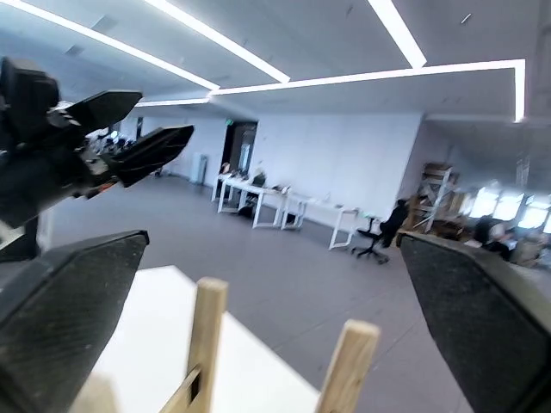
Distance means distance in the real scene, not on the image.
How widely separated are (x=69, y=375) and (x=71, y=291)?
1.8 cm

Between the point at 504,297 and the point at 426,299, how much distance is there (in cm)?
2.7

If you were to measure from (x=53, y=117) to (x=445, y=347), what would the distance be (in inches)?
11.79

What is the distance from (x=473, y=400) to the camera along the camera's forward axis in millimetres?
62

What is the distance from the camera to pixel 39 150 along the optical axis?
0.223 meters

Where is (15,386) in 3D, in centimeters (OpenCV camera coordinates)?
(-4.6, 2.9, 4.5)

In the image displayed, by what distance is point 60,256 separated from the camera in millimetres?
60

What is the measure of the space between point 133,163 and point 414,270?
26.5 centimetres

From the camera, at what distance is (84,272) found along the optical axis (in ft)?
0.210

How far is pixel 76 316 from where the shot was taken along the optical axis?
0.060 m

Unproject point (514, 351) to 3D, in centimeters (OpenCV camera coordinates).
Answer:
(4.8, 2.6, 5.1)

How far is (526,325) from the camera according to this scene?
0.049 metres

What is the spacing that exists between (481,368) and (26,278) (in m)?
0.102

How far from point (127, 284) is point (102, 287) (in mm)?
14

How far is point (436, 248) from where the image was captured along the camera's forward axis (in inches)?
2.99

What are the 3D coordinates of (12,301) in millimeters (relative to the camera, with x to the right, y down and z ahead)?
(-49, 15, 48)

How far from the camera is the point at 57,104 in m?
0.216

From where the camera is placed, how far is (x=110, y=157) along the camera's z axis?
0.830 ft
